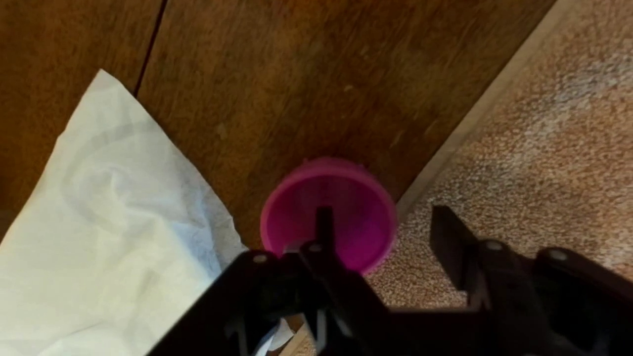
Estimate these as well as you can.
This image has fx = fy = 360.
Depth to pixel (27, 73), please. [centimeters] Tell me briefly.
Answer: The camera sees pixel (27, 73) at a depth of 16.2cm.
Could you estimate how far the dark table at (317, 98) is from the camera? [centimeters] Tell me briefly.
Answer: From the viewpoint of this photo, the dark table at (317, 98) is 16.4cm away.
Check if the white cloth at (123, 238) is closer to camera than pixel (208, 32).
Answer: no
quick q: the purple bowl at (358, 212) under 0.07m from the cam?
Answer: no
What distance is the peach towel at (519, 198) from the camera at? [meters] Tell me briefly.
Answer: Measured from the camera, the peach towel at (519, 198) is 0.181m away.
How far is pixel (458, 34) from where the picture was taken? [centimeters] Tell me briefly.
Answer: Pixel (458, 34) lies at roughly 15.2cm from the camera.
